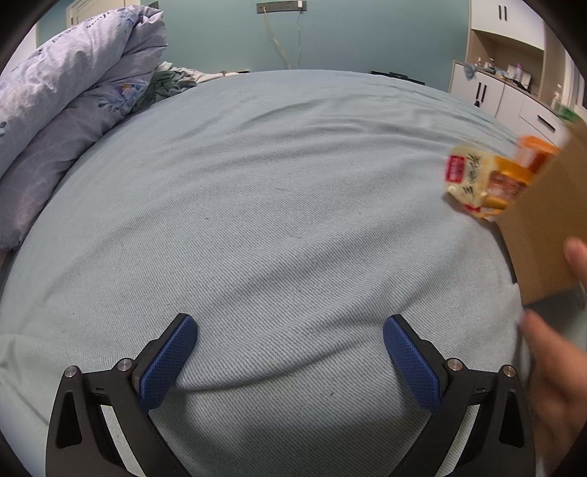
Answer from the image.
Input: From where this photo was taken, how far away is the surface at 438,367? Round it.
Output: It's roughly 6 cm from the lens.
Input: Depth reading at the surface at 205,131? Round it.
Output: It's about 24 cm away.
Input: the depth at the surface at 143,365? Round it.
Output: I'd say 6 cm.
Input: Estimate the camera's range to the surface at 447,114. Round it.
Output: It's 34 cm away.
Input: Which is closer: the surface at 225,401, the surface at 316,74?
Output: Looks like the surface at 225,401.
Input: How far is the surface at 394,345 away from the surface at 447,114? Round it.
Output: 51 cm
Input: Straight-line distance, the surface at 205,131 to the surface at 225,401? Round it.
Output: Roughly 28 cm.
